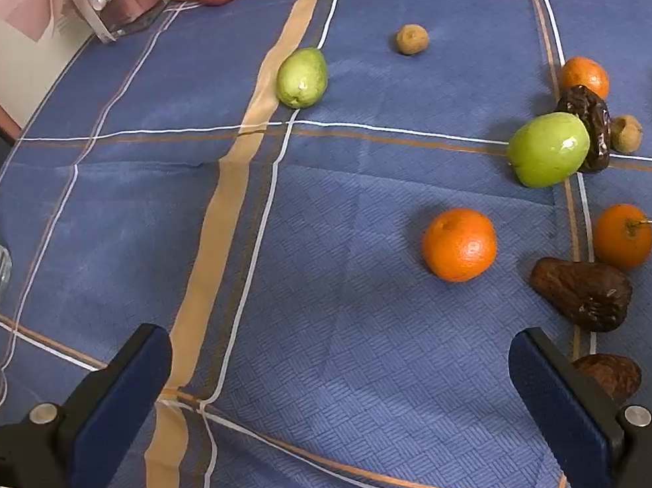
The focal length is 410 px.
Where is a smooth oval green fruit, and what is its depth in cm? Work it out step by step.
Location: (302, 81)
Opposite edges: (277, 78), (327, 78)
Span in pixels = 327 - 277 = 50 px
Physical span ~ 3.7 cm
Distance = focal length * physical span / span in pixels = 410 * 3.7 / 50 = 30.3 cm
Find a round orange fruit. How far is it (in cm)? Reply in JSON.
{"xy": [578, 72], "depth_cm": 22.5}
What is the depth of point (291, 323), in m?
0.220
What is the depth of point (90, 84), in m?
0.437
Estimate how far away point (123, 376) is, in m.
0.076
